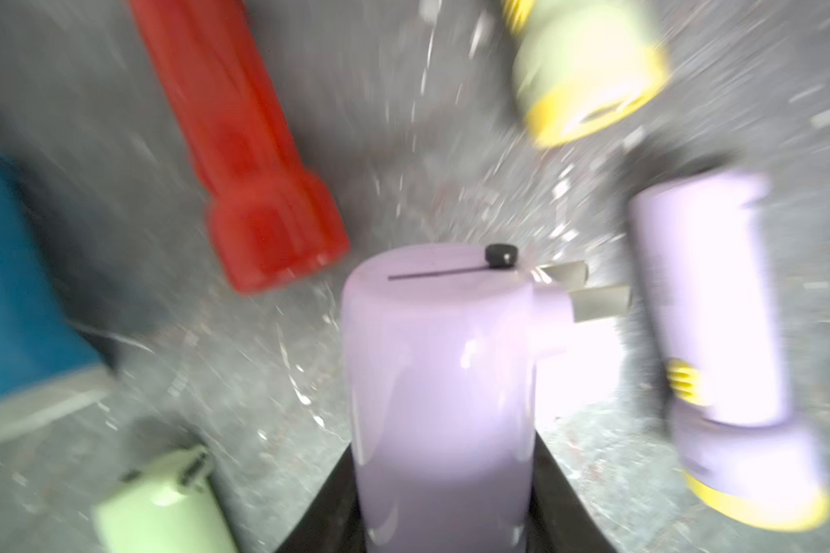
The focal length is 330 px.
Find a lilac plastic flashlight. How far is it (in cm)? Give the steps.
Position in the image: (745, 439)
Edges: (692, 176), (765, 528)
Apparent size = sqrt((765 - 692)**2 + (528 - 176)**2) = 359 px
Real size ~ 11.9 cm
Depth = focal length * real size / apparent size = 330 * 11.9 / 359 = 10.9 cm
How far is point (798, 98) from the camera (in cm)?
13.6
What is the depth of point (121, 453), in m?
0.167
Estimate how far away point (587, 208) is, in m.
0.144
